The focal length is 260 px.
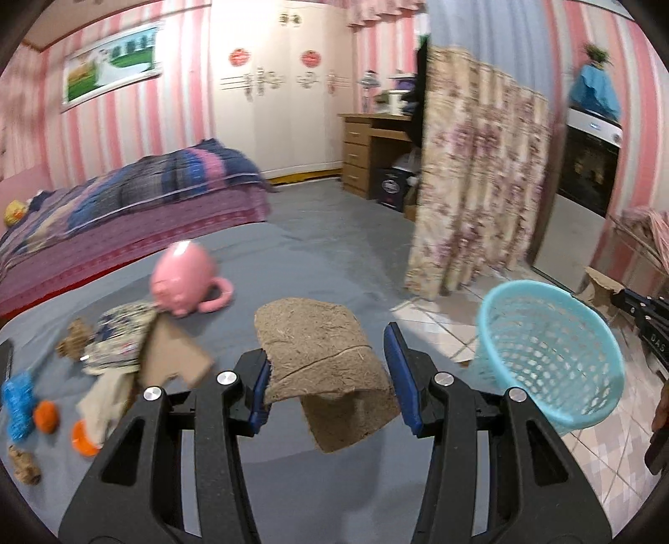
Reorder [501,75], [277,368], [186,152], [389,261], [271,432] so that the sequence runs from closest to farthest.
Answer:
[277,368] < [271,432] < [501,75] < [389,261] < [186,152]

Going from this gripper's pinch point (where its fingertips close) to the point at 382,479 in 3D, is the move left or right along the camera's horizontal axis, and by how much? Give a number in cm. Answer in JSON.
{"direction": "right", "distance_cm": 3.6}

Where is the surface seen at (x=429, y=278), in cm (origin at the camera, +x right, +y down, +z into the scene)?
(36.0, 4.5, 92.9)

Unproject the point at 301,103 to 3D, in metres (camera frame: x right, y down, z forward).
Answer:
(-0.338, -1.680, 2.268)

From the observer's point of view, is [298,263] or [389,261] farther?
[389,261]

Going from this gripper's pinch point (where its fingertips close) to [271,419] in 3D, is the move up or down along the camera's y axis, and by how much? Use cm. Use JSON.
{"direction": "down", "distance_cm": 9.0}

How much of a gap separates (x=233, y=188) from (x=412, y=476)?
45.82 inches

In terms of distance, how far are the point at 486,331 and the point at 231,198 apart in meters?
1.108

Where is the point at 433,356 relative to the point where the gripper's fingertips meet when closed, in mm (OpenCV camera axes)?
(102, 57, 108)

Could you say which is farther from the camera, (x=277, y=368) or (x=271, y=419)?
(x=271, y=419)

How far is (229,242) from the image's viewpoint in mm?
414

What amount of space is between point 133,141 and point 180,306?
301.6cm

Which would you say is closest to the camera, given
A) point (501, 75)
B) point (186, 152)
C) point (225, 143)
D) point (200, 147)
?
point (501, 75)

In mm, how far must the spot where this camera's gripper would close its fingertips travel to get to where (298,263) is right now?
252

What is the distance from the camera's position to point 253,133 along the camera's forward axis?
2.191 metres

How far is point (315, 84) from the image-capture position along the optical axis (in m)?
2.223

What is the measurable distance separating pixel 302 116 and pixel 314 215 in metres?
1.294

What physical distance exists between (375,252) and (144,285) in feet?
4.023

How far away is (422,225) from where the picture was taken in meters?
0.849

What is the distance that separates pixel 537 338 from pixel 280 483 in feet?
1.453

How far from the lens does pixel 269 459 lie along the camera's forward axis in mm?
151

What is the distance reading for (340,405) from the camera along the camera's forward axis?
8.9 centimetres

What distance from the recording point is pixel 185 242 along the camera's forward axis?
282 mm

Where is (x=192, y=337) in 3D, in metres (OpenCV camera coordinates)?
(-0.158, 0.079, 0.249)

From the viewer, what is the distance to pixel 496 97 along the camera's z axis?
0.630 m

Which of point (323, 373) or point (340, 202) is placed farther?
point (340, 202)

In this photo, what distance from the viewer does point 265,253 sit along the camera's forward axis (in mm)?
391
